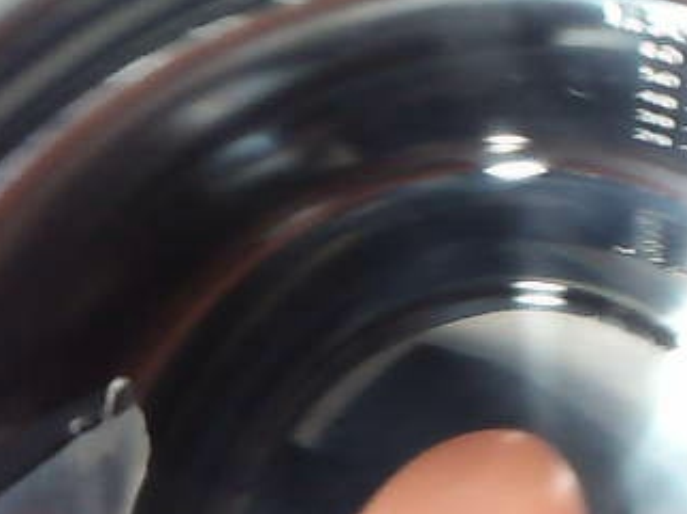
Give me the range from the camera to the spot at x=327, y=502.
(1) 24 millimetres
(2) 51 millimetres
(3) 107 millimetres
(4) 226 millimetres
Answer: (4) 226 millimetres
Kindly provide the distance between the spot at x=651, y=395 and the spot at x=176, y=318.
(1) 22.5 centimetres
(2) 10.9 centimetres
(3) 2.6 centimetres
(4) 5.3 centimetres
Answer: (2) 10.9 centimetres
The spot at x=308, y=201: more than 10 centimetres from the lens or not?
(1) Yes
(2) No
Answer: (1) Yes
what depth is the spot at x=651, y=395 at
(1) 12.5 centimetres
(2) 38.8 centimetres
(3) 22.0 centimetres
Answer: (3) 22.0 centimetres
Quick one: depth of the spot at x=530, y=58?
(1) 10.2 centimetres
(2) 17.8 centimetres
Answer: (2) 17.8 centimetres
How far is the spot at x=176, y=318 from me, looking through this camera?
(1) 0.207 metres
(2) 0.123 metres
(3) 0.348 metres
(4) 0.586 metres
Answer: (1) 0.207 metres
